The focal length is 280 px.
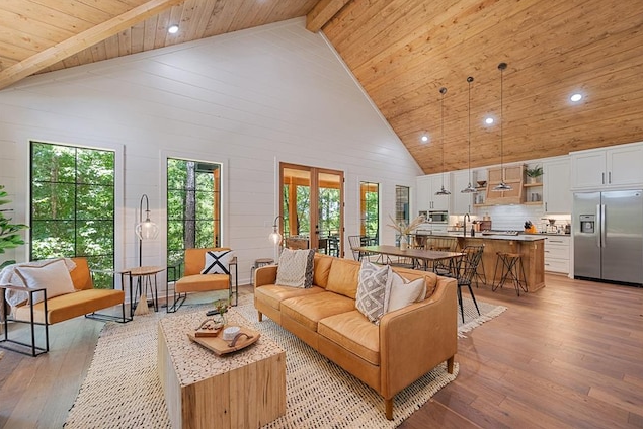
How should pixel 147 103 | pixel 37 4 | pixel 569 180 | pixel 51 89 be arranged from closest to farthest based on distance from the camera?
1. pixel 37 4
2. pixel 51 89
3. pixel 147 103
4. pixel 569 180

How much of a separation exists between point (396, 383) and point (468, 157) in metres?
7.14

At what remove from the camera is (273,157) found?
220 inches

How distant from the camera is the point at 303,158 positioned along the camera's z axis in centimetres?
603

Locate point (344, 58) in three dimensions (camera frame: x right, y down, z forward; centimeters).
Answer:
(54, -363, 660)

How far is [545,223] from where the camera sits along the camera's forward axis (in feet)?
22.1

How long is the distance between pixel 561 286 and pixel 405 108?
490cm

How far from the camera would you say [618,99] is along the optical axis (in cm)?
482

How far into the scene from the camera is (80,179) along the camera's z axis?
3.92 metres

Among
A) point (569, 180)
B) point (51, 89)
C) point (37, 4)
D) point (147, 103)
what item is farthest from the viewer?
point (569, 180)

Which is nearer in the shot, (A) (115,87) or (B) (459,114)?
(A) (115,87)

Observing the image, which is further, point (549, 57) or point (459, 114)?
point (459, 114)

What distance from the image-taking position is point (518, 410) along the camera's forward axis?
75.8 inches

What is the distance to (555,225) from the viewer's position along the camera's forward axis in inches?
259

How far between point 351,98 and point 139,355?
21.1ft

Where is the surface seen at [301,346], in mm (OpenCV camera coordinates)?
(-200, 1311, 2827)

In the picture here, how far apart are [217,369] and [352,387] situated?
107 centimetres

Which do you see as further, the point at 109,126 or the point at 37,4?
the point at 109,126

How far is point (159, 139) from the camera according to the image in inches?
173

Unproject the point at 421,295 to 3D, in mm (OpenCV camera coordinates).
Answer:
(769, 624, 2184)

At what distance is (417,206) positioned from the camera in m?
8.82

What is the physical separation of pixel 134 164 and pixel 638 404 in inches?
228

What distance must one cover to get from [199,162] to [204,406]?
13.4 ft
